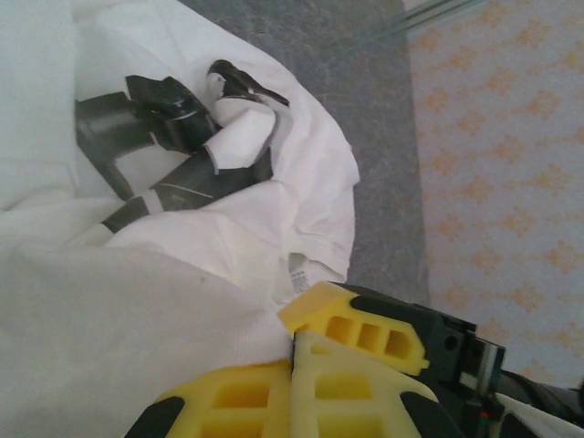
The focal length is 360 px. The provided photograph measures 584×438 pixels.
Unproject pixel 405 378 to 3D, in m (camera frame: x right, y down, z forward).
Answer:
(0.023, 0.031, 0.069)

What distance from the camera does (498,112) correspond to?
708mm

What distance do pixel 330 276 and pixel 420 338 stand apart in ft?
0.80

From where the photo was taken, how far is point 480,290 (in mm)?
709

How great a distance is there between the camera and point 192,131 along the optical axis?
0.22 metres

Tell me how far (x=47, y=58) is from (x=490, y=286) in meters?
0.76

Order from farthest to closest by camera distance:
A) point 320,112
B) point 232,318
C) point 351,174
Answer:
1. point 351,174
2. point 320,112
3. point 232,318

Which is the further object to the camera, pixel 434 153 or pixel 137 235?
pixel 434 153

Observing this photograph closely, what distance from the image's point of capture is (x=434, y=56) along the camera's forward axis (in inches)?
31.17

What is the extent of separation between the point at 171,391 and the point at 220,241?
0.428 feet

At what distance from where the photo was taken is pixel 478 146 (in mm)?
727

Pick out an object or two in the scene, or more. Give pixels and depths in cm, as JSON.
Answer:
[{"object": "small printed label", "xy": [299, 273], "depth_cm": 35.1}]

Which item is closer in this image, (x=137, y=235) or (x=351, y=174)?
(x=137, y=235)

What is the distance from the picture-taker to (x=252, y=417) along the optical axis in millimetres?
61

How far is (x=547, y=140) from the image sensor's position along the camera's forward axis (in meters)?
0.66

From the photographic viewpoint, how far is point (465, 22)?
2.479 feet

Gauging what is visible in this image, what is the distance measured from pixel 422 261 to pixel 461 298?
0.12 m

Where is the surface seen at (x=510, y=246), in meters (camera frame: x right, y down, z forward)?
(0.427, 0.052, 0.682)
